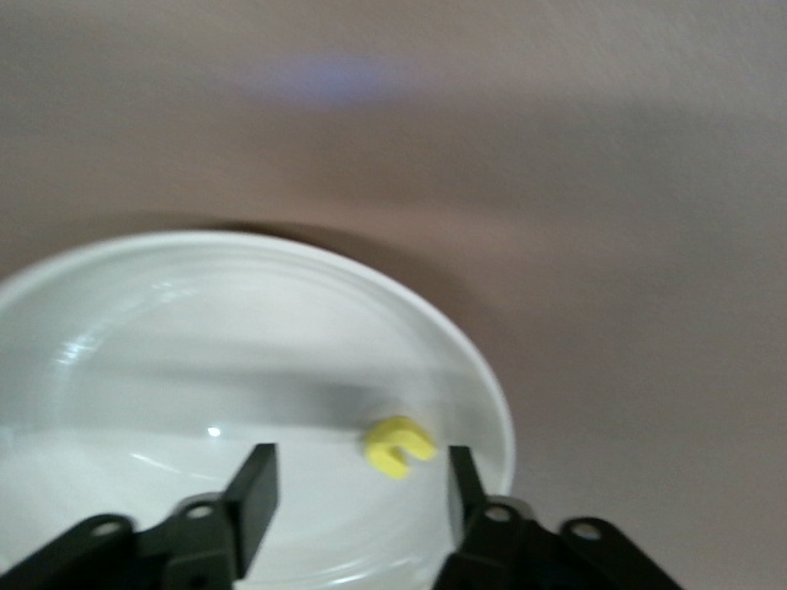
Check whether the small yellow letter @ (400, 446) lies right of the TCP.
Yes.
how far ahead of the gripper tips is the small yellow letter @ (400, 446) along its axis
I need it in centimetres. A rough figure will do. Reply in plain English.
The gripper's remaining advance to be level with the small yellow letter @ (400, 446) is 3 centimetres.
